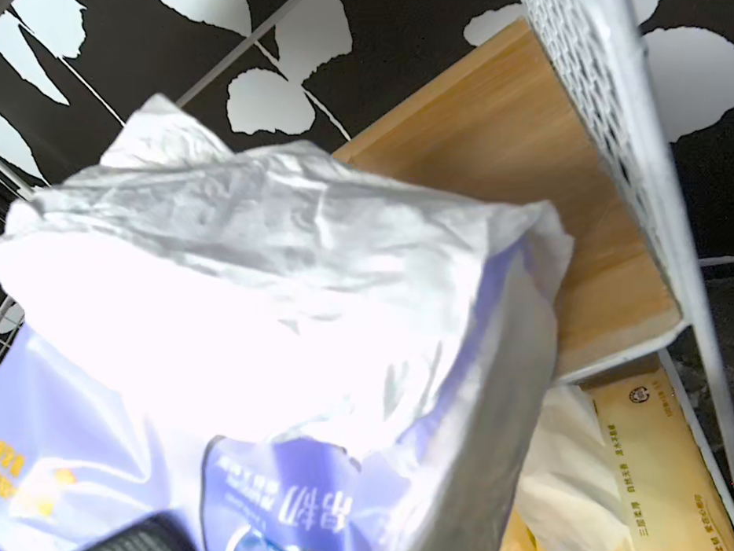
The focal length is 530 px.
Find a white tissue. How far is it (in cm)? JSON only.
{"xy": [256, 287], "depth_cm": 10.3}
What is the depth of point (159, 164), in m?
0.139
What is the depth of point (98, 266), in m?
0.115
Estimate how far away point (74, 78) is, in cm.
50.6
